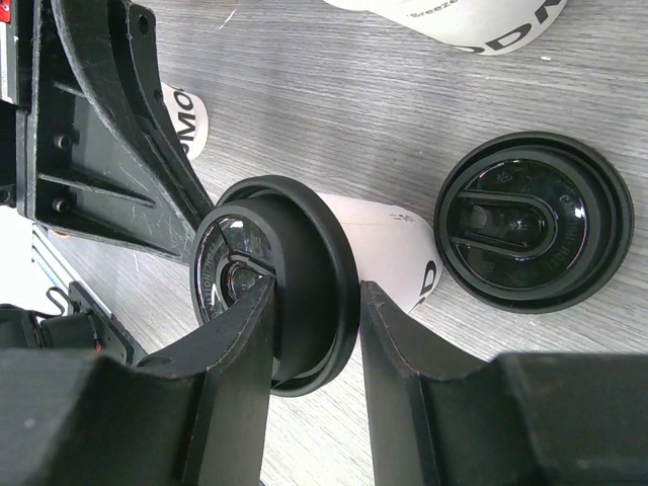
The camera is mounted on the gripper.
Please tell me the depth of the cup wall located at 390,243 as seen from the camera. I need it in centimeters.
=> 17.5 cm.
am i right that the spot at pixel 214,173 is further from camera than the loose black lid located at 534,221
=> Yes.
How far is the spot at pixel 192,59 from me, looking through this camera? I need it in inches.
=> 14.4 in.
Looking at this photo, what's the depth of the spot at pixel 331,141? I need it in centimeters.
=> 27.1 cm.
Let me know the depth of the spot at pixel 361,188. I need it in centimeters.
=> 26.0 cm.
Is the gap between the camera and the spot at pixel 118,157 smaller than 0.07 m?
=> No.
